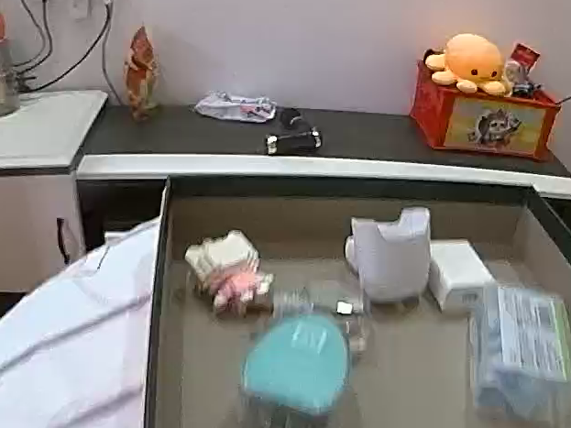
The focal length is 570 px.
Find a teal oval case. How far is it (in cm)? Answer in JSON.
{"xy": [296, 367], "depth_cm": 28.2}
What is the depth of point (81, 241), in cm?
120.0
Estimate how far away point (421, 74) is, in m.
1.365
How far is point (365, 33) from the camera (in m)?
1.316
